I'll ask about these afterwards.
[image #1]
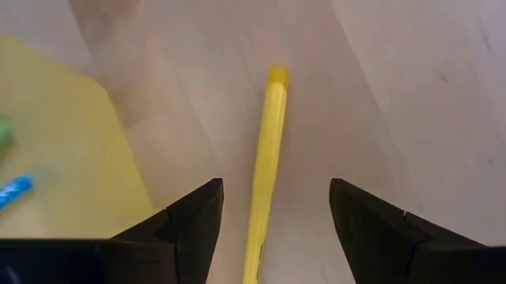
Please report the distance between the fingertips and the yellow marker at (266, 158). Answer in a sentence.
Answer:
It measures 2.7 centimeters.
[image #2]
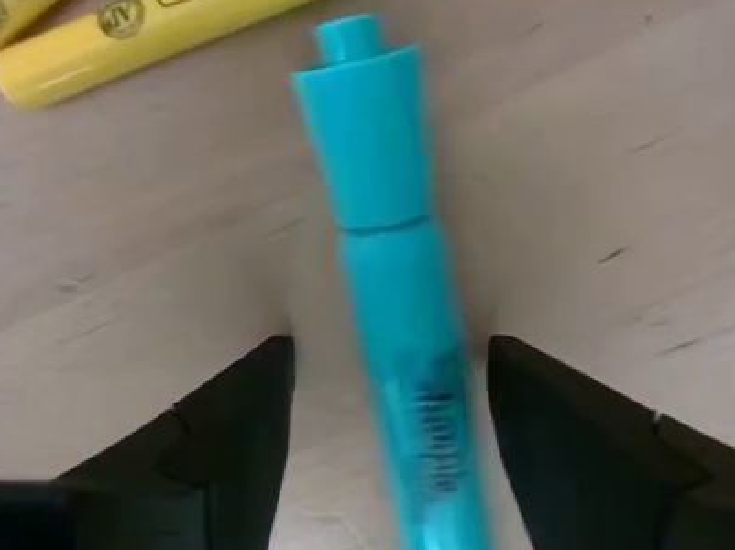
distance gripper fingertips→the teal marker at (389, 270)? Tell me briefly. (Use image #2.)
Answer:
Roughly 2.4 centimeters.
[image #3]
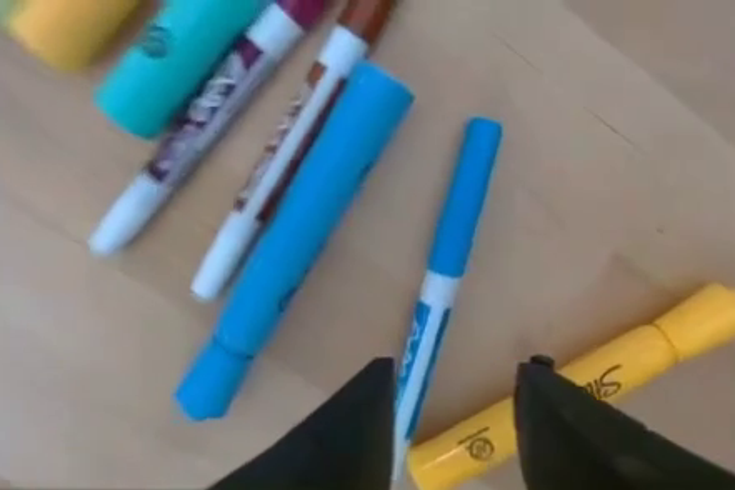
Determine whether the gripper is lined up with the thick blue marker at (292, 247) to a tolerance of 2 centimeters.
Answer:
no
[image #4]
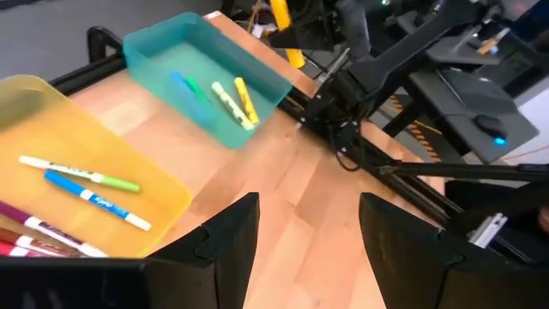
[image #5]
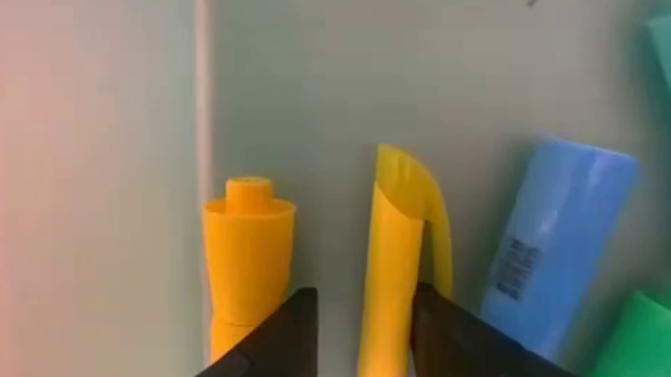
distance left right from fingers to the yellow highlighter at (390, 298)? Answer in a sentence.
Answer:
That's 0.4 centimeters right.
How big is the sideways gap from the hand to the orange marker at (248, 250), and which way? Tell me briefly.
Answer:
About 2.5 centimeters left.
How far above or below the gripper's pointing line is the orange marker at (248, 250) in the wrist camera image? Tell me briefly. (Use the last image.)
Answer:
A correction of 2.2 centimeters up.
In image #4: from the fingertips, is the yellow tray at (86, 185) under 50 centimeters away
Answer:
yes
